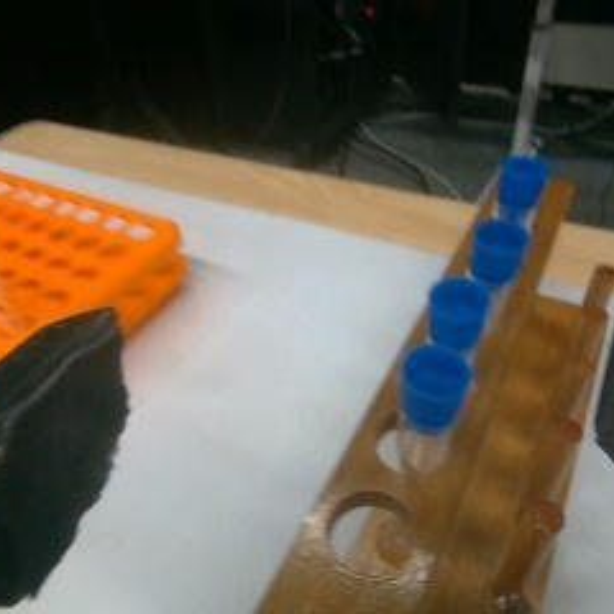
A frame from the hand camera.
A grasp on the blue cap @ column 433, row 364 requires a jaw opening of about 1.4 cm.
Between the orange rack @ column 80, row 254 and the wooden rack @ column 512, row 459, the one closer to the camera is the wooden rack.
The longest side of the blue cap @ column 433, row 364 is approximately 2.1 cm.
